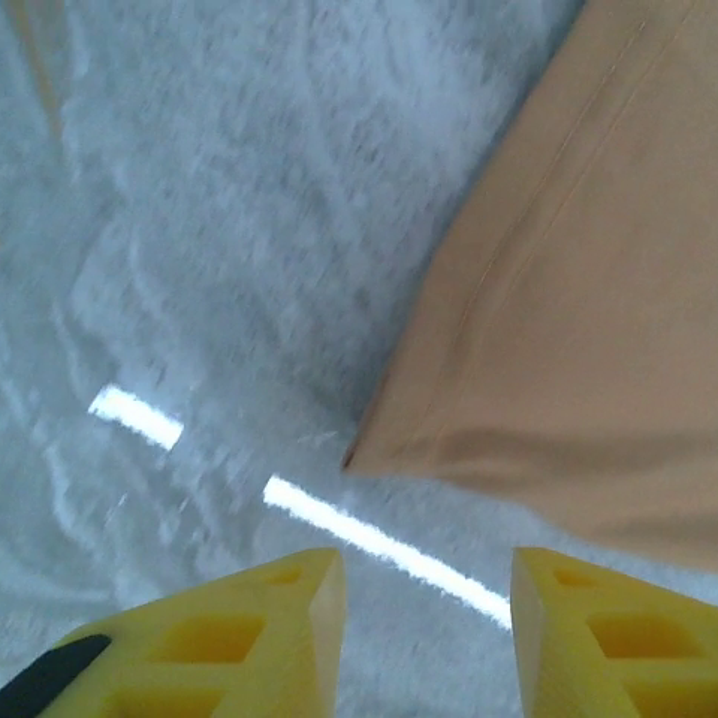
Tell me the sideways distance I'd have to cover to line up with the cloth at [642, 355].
right 0.046 meters
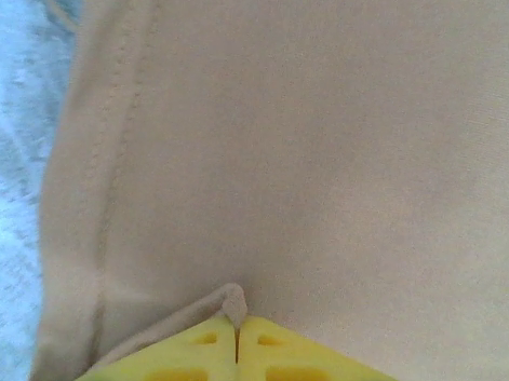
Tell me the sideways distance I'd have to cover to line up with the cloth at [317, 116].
right 0.019 meters
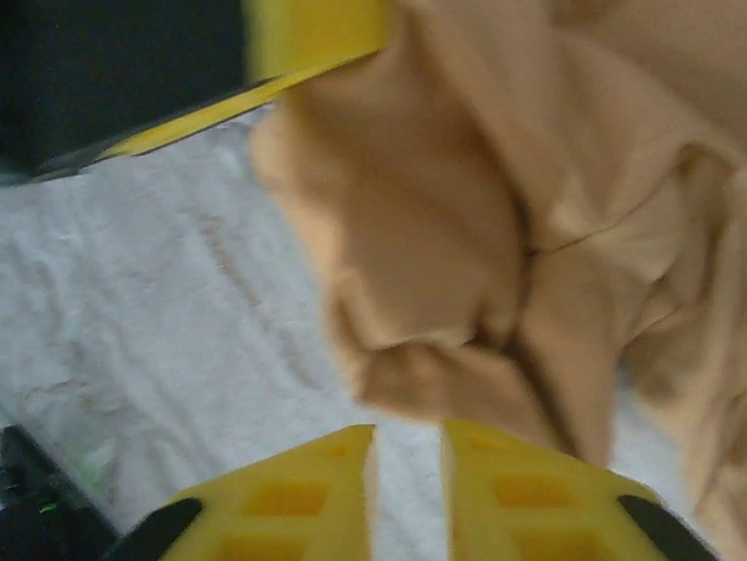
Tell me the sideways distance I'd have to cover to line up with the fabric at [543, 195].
right 0.034 meters
